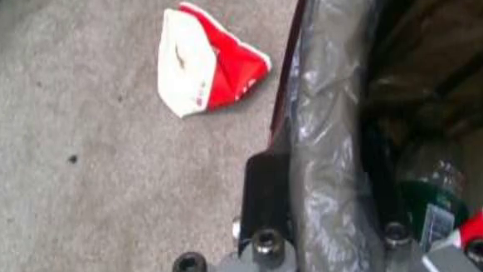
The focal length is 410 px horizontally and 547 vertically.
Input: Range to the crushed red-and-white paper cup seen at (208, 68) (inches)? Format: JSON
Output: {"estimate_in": 20.2}
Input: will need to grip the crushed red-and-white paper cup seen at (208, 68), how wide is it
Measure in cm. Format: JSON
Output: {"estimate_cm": 12.5}
